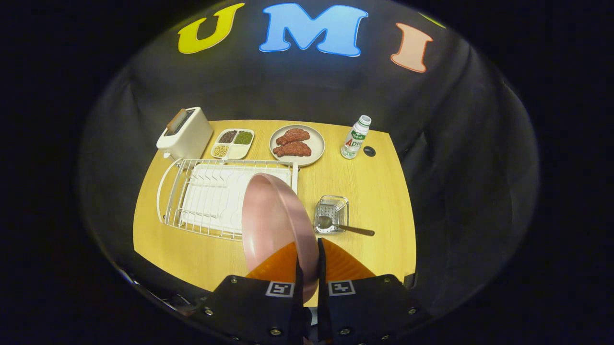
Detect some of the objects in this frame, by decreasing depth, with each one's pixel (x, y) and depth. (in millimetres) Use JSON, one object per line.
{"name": "round white plate", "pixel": [316, 142], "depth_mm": 576}
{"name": "brown meat piece", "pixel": [295, 134], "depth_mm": 572}
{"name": "brown meat piece", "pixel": [296, 148], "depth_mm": 538}
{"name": "white divided plate", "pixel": [235, 151], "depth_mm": 516}
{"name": "white bottle", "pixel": [354, 141], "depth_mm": 470}
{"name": "white dish rack", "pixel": [206, 197], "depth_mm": 422}
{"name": "square glass dish", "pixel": [336, 208], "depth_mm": 421}
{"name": "spoon", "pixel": [324, 222], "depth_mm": 393}

